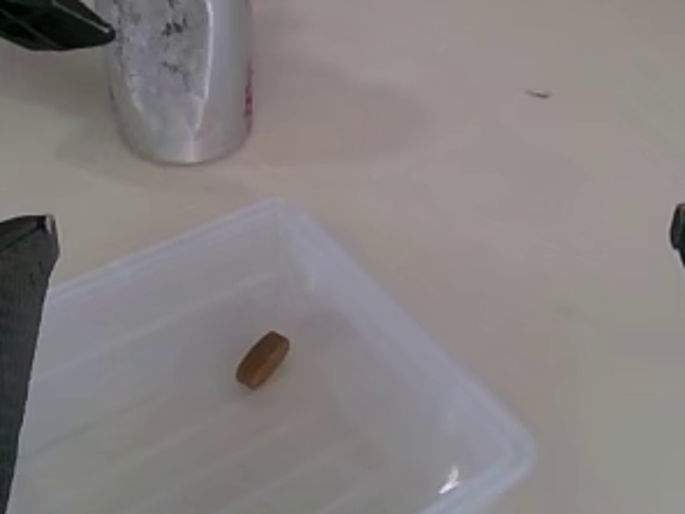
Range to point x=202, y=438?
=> About 25.8 cm from the camera.
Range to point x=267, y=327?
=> About 28.5 cm from the camera.
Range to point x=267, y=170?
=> About 34.1 cm from the camera.
